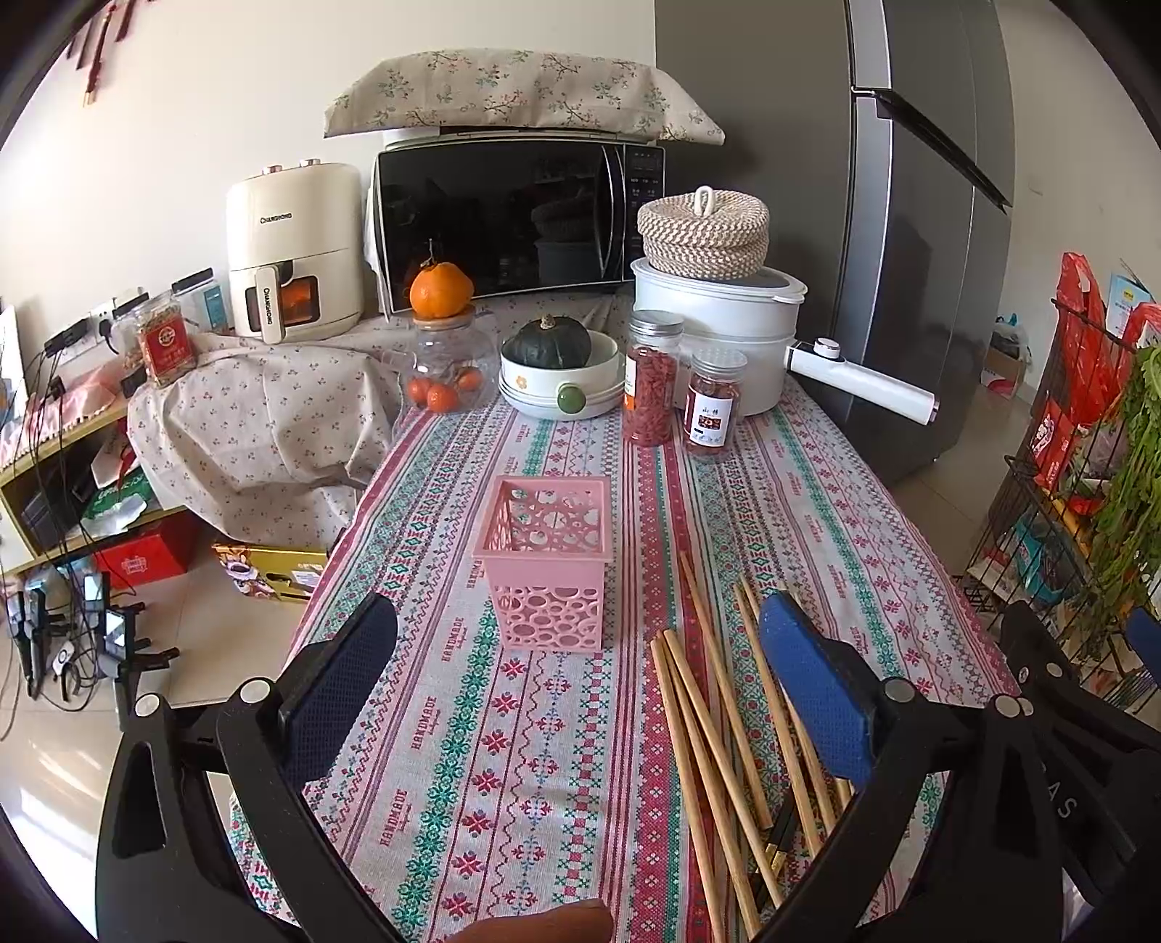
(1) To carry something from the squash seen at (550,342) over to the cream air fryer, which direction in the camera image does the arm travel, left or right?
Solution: Left
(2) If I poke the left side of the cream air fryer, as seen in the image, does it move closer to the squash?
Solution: Yes
